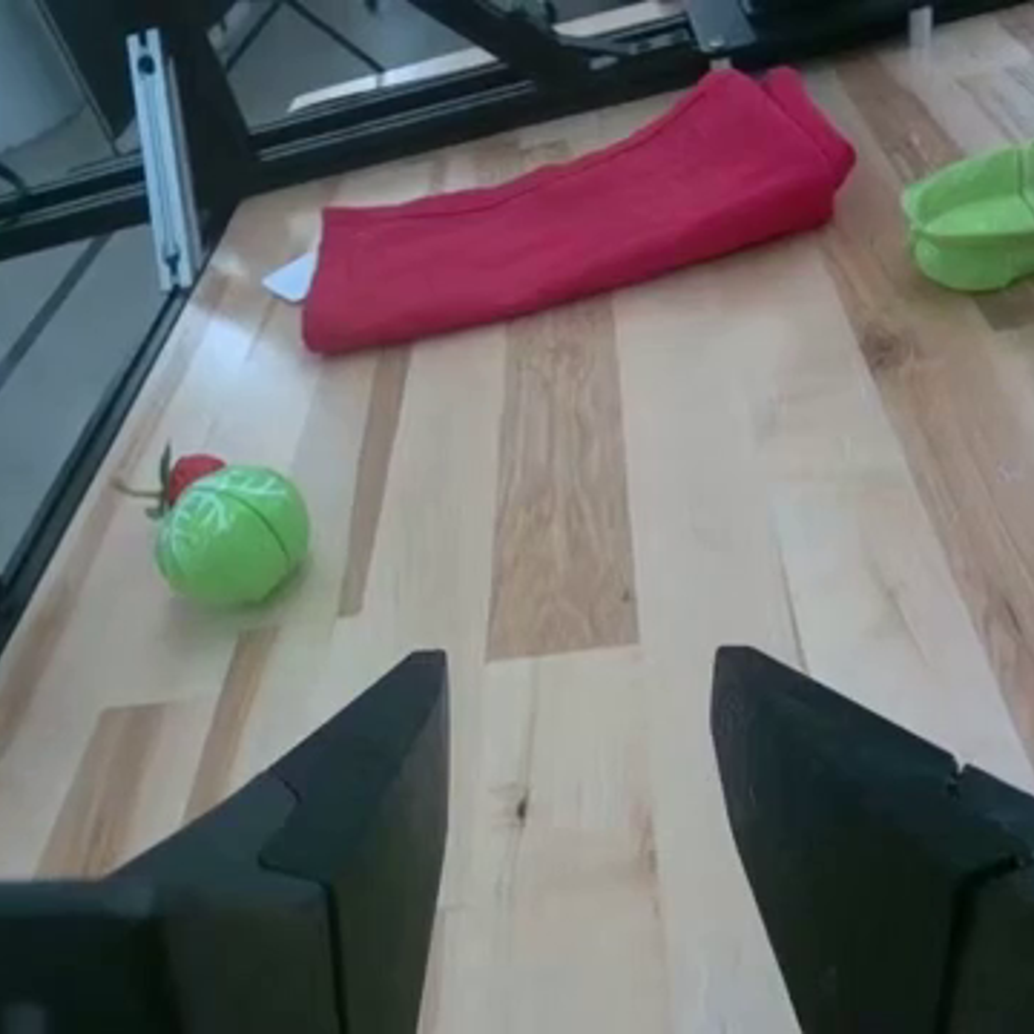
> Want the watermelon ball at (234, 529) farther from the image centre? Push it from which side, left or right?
right
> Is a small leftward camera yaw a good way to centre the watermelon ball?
yes
